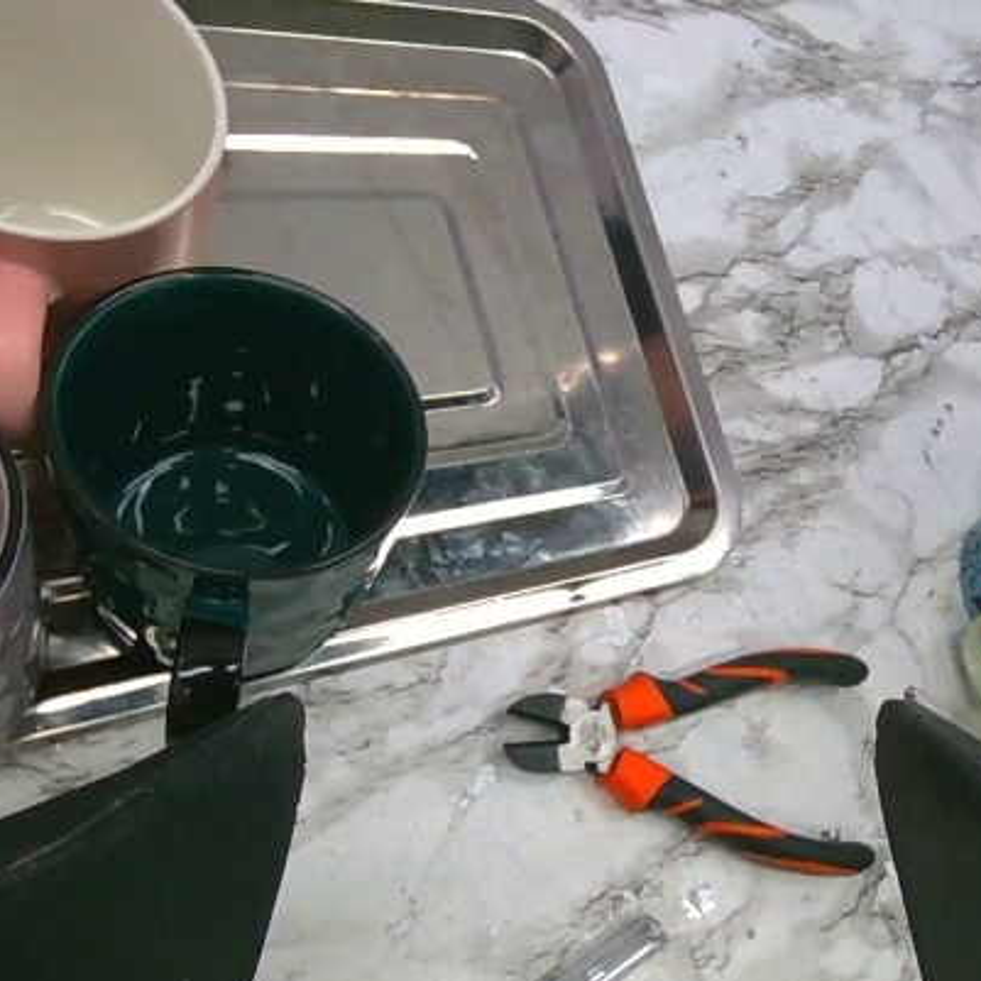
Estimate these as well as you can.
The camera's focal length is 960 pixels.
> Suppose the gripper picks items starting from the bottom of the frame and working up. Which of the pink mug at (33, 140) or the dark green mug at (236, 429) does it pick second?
The pink mug
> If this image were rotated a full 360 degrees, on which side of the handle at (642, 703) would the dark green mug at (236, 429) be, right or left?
Left
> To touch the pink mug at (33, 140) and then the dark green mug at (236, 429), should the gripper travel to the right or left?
Right
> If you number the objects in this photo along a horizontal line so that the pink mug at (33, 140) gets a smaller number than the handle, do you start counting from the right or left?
Left
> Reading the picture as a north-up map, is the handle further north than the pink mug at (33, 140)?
No
